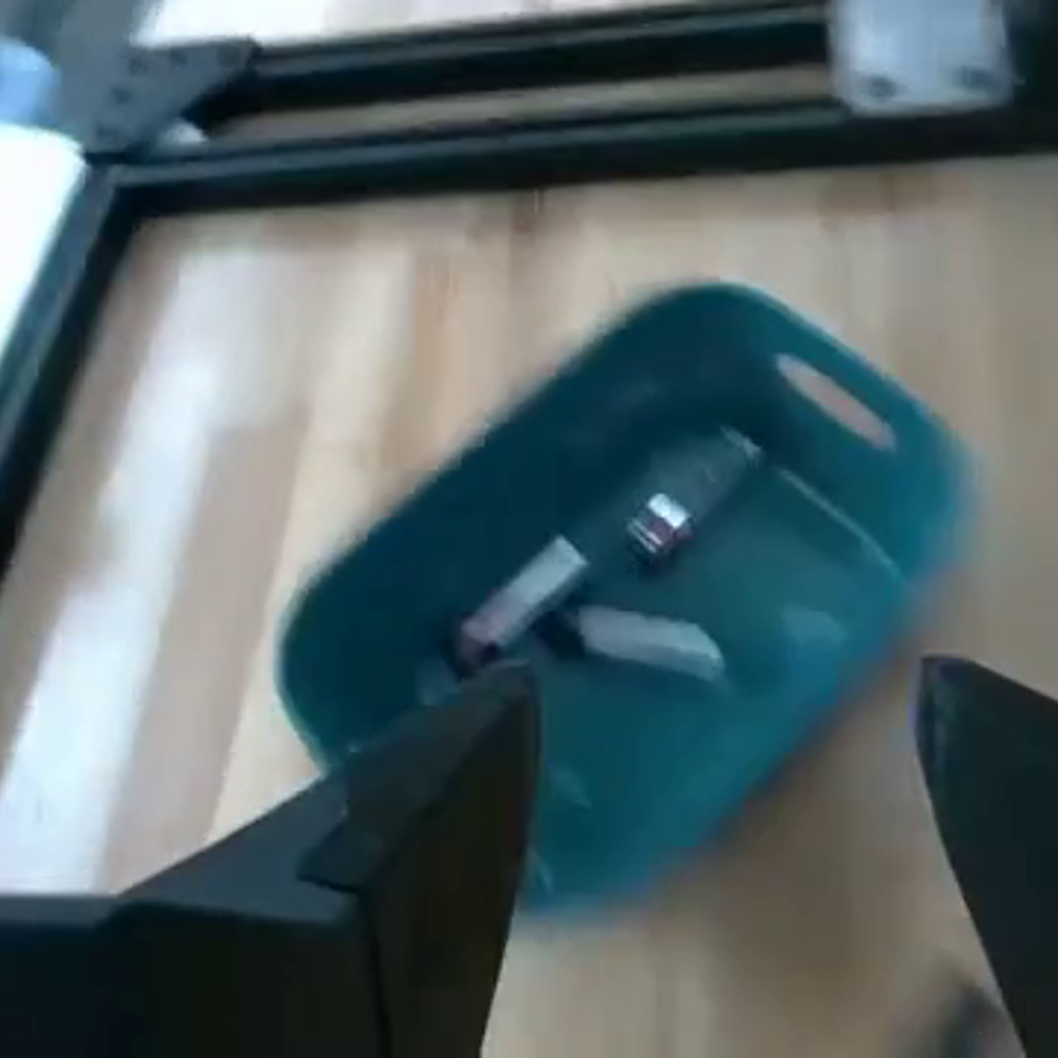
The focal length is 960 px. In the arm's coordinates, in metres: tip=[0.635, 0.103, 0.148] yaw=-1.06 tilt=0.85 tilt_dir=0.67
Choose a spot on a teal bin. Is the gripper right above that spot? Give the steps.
Teal bin: pixel (650, 589)
Spot straight below the gripper: (800, 876)
Offset right in the image ≈ -0.036 m
Offset up in the image ≈ 0.077 m
Image right, in the arm's axes = (cos(yaw), sin(yaw)) = (cos(-1.06), sin(-1.06)) = (0.489, -0.872)
Image up, in the arm's axes = (-sin(yaw), cos(yaw)) = (0.872, 0.489)
Move = offset right · image right + offset up · image up = -0.036 · (0.489, -0.872) + 0.077 · (0.872, 0.489) = (0.050, 0.069) m
New position = tip + move = (0.635, 0.103) + (0.050, 0.069) = (0.685, 0.172) m
Distance to move = √(0.050² + 0.069²) = 0.085 m
Lined up (within 0.02 m)? 0.085 ≥ 0.02, so no
